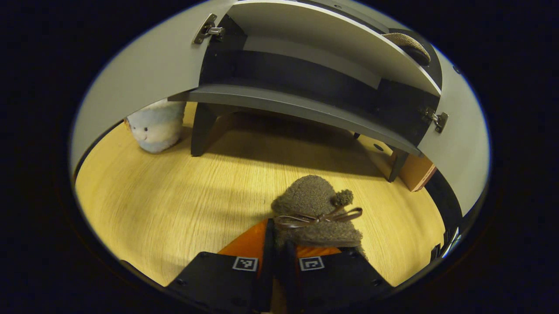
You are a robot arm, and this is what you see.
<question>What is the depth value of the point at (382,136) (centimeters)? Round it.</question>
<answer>17 centimeters</answer>
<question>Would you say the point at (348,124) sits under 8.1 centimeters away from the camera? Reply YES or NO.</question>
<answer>NO</answer>
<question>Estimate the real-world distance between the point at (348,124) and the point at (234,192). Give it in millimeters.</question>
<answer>173 millimeters</answer>
